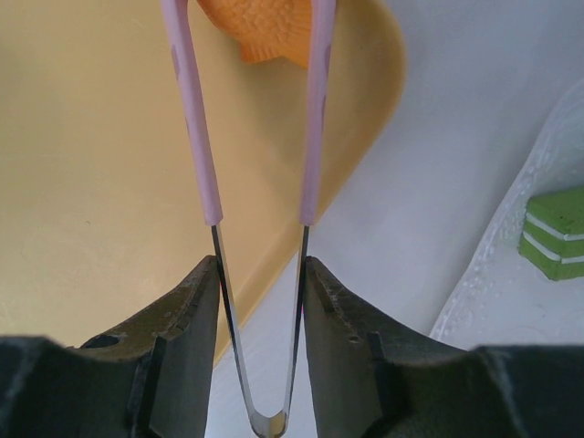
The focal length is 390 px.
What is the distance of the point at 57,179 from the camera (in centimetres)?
17.1

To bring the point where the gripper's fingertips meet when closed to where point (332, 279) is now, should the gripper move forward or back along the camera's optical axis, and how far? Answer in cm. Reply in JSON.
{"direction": "back", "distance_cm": 2.9}

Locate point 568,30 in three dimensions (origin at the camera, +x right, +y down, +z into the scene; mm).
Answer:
(118, -80, 174)

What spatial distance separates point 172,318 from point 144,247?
11.5 cm

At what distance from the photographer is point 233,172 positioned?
18.1 cm

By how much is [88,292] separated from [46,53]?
0.12 m

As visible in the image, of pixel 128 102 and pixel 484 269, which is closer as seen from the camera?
pixel 128 102

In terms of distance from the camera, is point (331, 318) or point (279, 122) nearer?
point (331, 318)

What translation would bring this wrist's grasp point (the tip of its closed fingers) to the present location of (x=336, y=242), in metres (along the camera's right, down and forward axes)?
(0.034, -0.005, 0.053)

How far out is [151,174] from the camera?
176mm

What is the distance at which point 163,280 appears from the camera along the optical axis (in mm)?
199

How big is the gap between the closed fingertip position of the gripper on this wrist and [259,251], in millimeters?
50

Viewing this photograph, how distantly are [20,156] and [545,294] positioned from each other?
0.28 metres

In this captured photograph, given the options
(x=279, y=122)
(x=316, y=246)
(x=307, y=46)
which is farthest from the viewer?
(x=316, y=246)

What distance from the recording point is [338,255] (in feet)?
0.67

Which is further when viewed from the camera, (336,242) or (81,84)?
(336,242)

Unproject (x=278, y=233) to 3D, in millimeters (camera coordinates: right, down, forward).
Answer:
(-7, 7, 196)

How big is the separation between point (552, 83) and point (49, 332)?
277 mm

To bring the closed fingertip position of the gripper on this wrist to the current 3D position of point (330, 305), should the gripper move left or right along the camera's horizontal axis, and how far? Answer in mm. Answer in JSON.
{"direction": "right", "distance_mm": 21}

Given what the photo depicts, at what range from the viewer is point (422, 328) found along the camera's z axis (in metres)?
0.23

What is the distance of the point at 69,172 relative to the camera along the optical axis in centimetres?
17.1

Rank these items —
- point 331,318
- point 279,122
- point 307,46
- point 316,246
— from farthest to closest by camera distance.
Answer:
point 316,246 > point 279,122 > point 307,46 > point 331,318

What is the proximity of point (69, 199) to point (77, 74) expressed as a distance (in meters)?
0.06

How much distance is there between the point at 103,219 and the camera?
0.18m

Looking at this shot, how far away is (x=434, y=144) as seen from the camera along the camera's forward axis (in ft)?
0.61

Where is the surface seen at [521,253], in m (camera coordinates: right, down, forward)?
(0.119, 0.018, 0.212)

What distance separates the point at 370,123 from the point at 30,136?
14.9 cm
